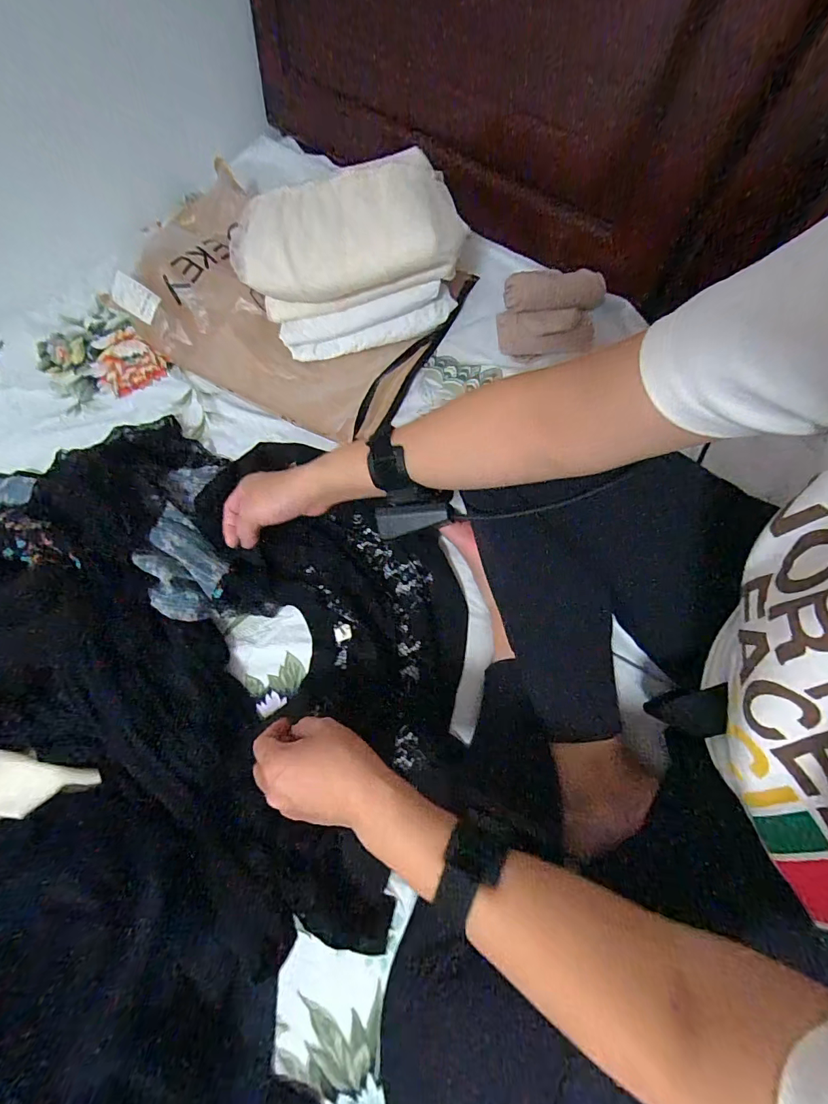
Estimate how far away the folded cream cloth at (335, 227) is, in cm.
52.3
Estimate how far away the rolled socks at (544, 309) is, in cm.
55.4
